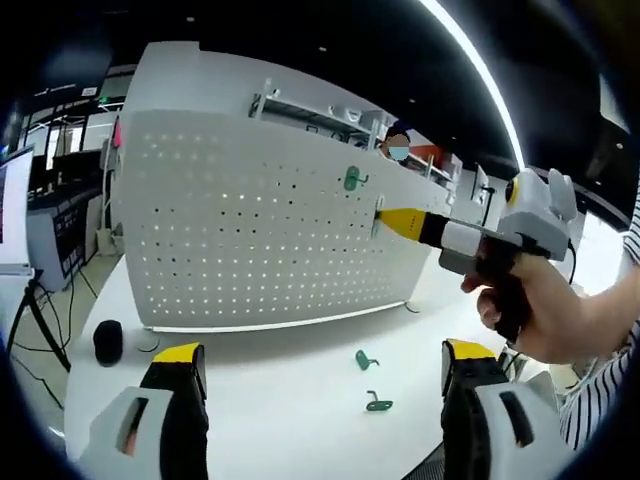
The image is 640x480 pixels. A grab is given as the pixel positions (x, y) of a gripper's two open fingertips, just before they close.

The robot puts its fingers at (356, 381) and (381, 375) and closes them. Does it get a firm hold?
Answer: No

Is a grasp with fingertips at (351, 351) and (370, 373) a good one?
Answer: Yes

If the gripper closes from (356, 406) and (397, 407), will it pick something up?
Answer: Yes

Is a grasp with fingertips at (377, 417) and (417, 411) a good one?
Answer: No

